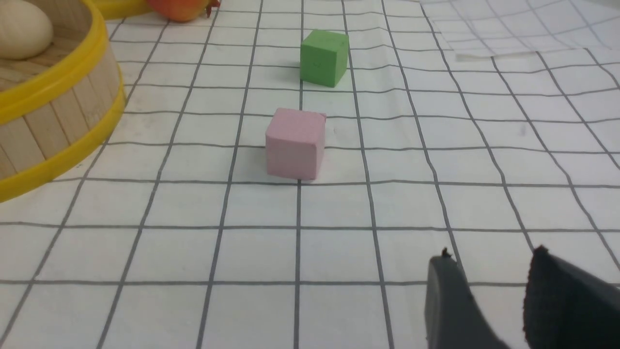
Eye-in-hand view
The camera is 21.1 centimetres above the table.
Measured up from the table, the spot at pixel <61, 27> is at 3.2 centimetres.
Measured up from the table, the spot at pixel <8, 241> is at 0.0 centimetres.
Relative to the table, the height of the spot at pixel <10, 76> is 2.7 centimetres.
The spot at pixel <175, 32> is 0.0 centimetres above the table.
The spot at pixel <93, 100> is 3.3 centimetres above the table.
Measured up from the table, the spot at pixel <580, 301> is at 12.7 centimetres.
